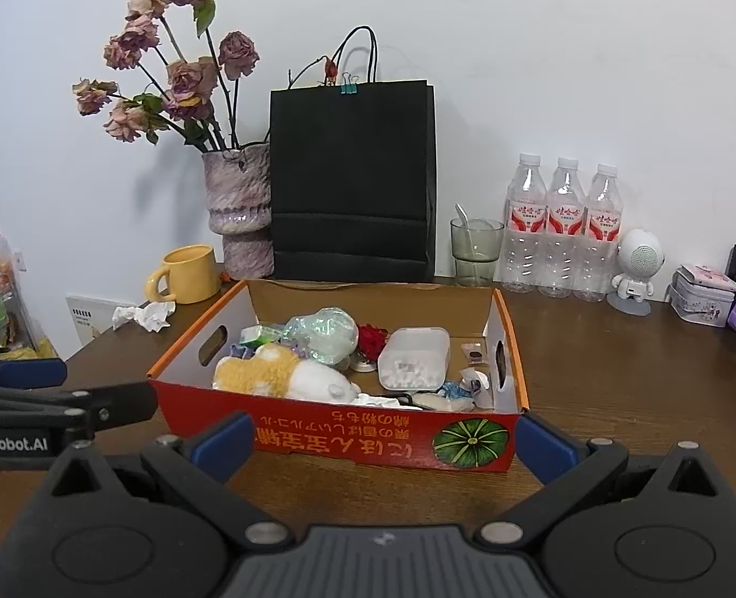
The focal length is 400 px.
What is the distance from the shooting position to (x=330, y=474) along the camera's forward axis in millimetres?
315

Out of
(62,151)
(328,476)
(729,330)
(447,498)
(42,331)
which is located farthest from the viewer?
(42,331)

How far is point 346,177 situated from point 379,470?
41.6 cm

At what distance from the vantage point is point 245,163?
0.62 meters

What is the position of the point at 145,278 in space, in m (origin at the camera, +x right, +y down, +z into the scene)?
(-0.593, -0.062, 0.953)

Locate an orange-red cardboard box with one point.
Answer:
(330, 430)

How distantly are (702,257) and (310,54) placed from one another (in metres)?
0.79

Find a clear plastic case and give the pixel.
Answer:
[415, 357]

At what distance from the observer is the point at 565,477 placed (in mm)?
68

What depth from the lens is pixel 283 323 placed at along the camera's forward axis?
540 millimetres

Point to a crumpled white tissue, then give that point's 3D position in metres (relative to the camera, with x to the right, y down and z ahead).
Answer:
(146,316), at (-0.353, 0.024, 0.569)

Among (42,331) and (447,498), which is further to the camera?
(42,331)

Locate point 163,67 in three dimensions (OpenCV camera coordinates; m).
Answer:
(-0.453, -0.514, 0.689)

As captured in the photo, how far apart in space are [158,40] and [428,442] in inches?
24.81

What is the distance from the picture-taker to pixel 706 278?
48.8 cm

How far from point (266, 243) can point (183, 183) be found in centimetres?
29.1

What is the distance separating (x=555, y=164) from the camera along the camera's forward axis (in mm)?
573

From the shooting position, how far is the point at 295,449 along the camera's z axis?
32.6 centimetres

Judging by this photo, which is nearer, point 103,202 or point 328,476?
point 328,476
